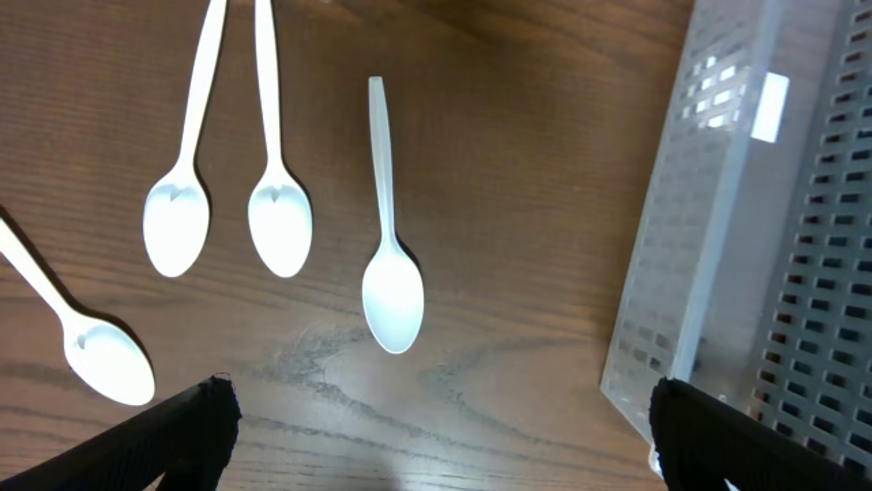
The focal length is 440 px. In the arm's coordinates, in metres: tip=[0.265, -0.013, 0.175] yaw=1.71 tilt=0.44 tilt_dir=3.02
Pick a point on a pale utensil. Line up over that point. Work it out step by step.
Pale utensil: at (391, 277)
Spot straight below the gripper: (404, 289)
Error right in the picture: about -0.008 m
Error up in the picture: about 0.008 m
Picture right, in the arm's axes = (cos(yaw), sin(yaw)) = (cos(1.71), sin(1.71)) = (-0.139, 0.990)
Picture up, in the arm's axes = (-sin(yaw), cos(yaw)) = (-0.990, -0.139)
Move = error right * picture right + error up * picture up = -0.008 * (-0.139, 0.990) + 0.008 * (-0.990, -0.139) = (-0.007, -0.009) m
New position = tip + move = (0.265, -0.013) + (-0.007, -0.009) = (0.258, -0.022) m
Distance to move = sqrt((-0.007)^2 + (-0.009)^2) = 0.011 m
Lined up to begin with (within 0.02 m)? 0.011 < 0.02, so yes
